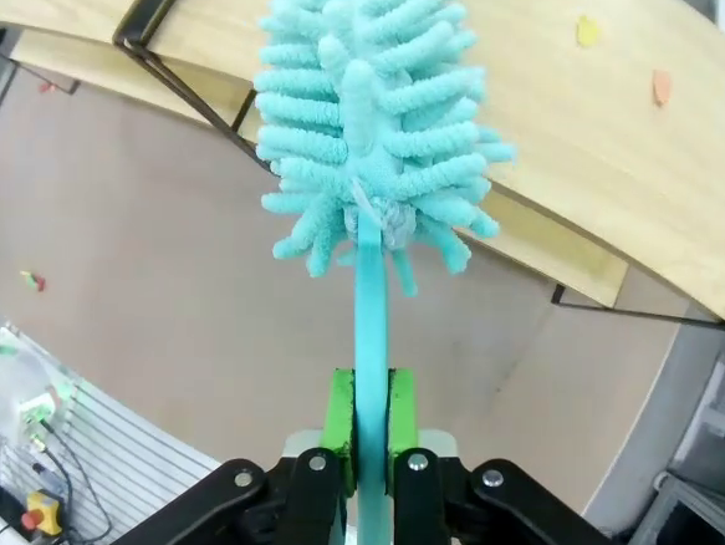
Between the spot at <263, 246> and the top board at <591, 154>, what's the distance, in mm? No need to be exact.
438 millimetres or so.
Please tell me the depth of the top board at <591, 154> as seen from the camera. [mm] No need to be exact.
Estimated at 213 millimetres.
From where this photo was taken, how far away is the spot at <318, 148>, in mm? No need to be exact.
About 119 millimetres.
